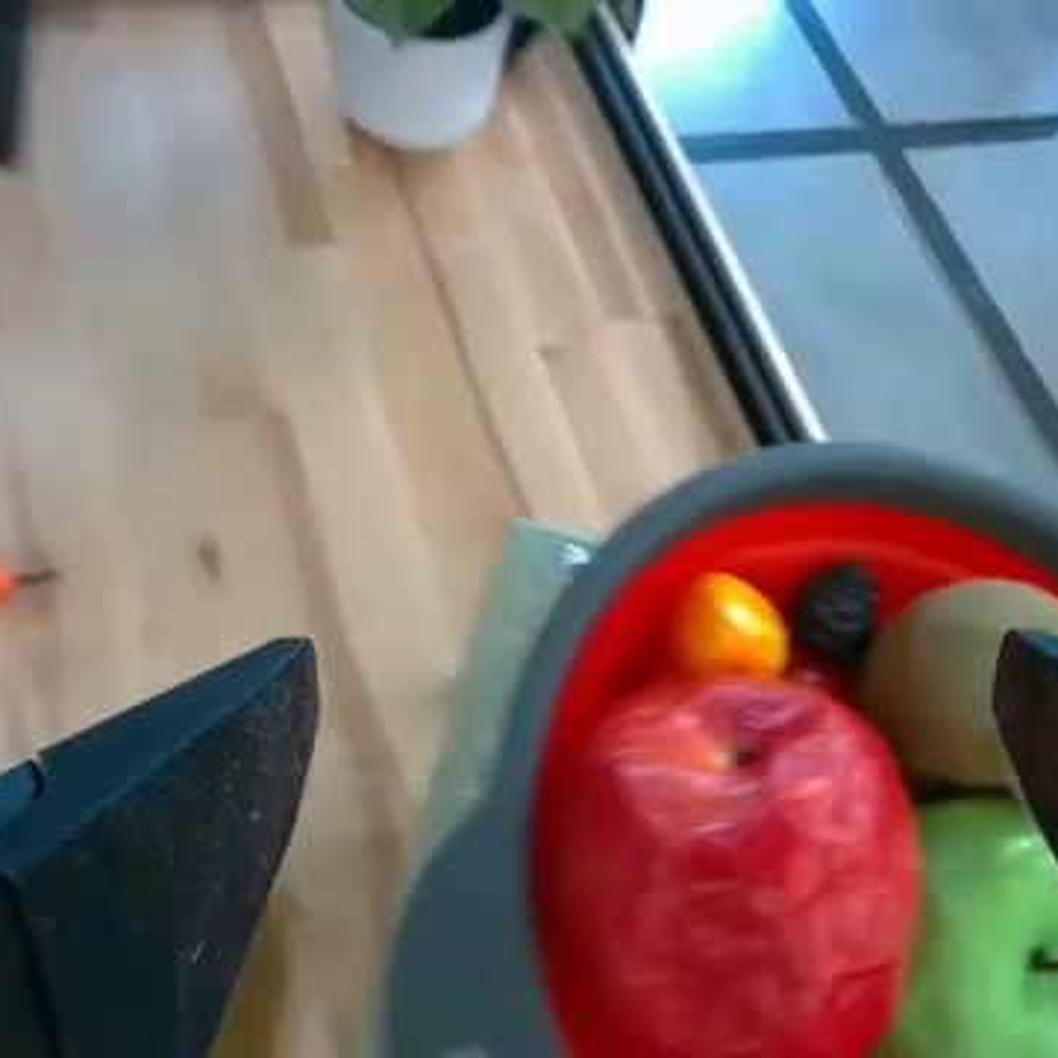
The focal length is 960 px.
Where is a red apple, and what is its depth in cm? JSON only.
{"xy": [730, 824], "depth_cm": 16.7}
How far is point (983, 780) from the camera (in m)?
0.23
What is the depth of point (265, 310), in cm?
47.6
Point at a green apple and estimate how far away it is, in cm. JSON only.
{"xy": [1015, 918], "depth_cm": 20.4}
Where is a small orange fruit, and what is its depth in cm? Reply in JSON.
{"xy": [736, 624], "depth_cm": 22.5}
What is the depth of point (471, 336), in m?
0.50
